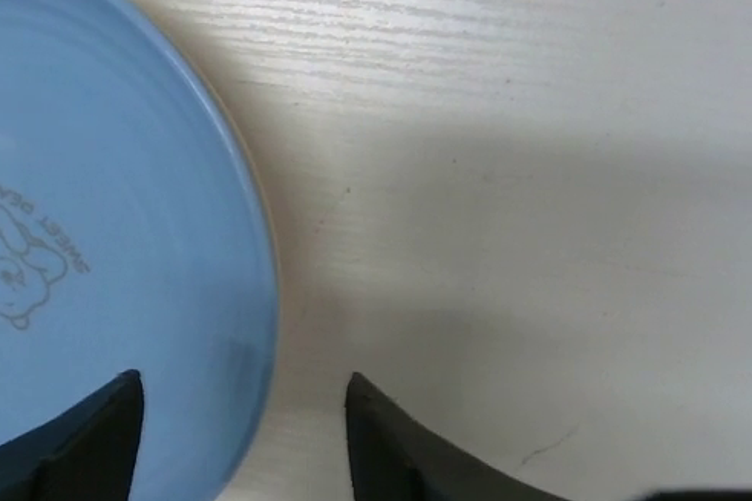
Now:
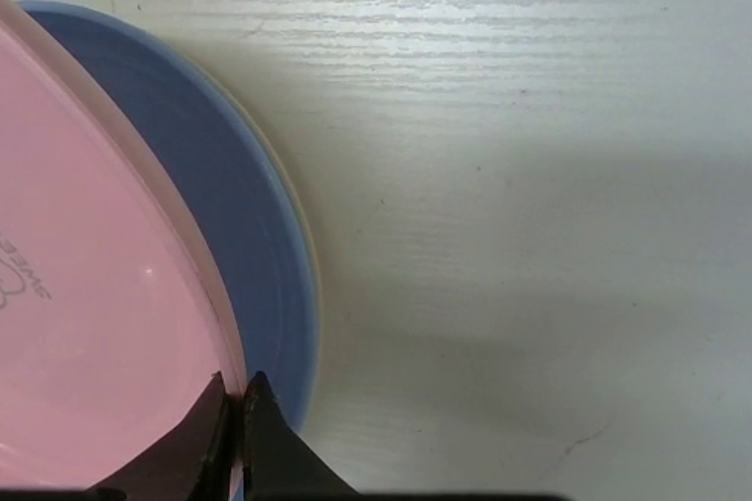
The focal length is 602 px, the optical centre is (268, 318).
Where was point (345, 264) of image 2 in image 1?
[303, 256]
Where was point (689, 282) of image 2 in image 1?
[659, 293]
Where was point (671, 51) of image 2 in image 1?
[663, 50]
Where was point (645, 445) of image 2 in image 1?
[601, 456]
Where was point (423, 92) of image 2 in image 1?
[401, 73]
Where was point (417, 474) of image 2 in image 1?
hidden
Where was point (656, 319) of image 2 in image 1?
[623, 330]
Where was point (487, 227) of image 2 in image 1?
[460, 225]
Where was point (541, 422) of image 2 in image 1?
[500, 431]
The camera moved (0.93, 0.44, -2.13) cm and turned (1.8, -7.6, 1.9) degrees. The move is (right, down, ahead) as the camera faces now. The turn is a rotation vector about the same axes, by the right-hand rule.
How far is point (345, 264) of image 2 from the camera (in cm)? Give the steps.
Same point in image 1: (303, 256)
Lens distortion: small
With the camera's turn undone = (303, 256) rotated by (-1.8, 7.6, -1.9) degrees = (382, 272)
Disparity in x = 382 - 345 = 37 px
Pixels from centre = 382 - 268 = 114 px
Depth = (focal length × move right - pixels from centre × move ahead) / disparity = (602 × 0.93 - 114 × (-2.13)) / 37 = (559.86 - (-242.82)) / 37 = 802.68 / 37 = 21.7 cm
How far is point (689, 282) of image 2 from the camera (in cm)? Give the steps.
Same point in image 1: (659, 293)
Lens distortion: small
With the camera's turn undone = (659, 293) rotated by (-1.8, 7.6, -1.9) degrees = (783, 295)
Disparity in x = 783 - 689 = 94 px
Pixels from centre = 783 - 268 = 515 px
Depth = (focal length × move right - pixels from centre × move ahead) / disparity = (602 × 0.93 - 515 × (-2.13)) / 94 = (559.86 - (-1096.95)) / 94 = 1656.81 / 94 = 17.6 cm
